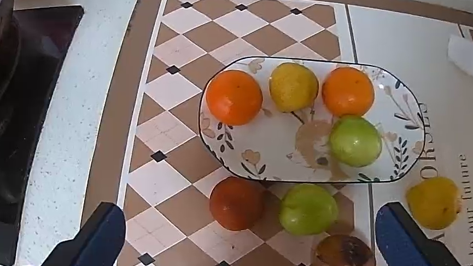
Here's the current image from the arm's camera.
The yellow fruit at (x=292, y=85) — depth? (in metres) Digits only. 0.367
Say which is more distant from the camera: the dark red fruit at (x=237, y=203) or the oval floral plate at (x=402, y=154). oval floral plate
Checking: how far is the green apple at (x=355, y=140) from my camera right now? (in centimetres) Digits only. 34.2
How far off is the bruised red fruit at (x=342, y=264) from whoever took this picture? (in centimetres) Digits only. 28.1
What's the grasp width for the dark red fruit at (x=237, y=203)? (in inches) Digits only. 2.2
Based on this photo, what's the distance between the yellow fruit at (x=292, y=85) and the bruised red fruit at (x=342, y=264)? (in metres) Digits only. 0.195
